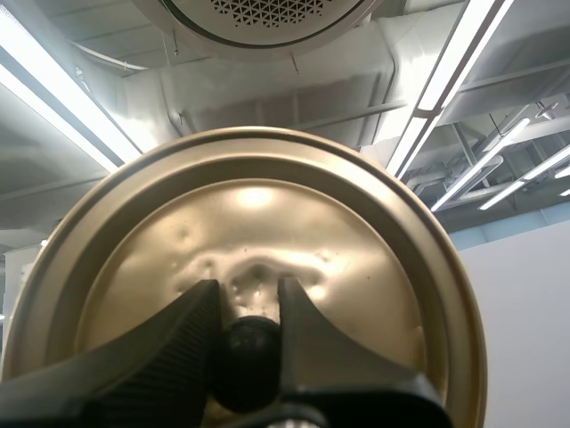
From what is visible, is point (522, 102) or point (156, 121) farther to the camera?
point (522, 102)

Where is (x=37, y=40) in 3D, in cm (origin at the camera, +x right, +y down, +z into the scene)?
(-92.2, -62.6, 124.7)

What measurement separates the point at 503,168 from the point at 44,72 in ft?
16.50

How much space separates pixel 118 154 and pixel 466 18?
1.77 metres

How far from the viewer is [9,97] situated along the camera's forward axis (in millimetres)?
1662

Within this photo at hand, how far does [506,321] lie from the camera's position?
511 millimetres

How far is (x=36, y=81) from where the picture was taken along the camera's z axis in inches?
52.45

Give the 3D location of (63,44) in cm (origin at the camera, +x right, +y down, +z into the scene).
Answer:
(-124.4, -92.2, 187.2)

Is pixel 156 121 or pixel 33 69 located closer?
pixel 33 69

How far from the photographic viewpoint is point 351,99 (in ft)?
6.81

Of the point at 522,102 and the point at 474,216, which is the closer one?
the point at 522,102

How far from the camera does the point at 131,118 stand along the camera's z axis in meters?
1.90

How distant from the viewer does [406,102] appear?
2225 millimetres

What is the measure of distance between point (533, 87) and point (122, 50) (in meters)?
2.83

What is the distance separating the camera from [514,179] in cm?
457.7

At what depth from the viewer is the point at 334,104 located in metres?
2.08

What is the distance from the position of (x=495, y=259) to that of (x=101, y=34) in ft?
8.00

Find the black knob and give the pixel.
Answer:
(245,361)
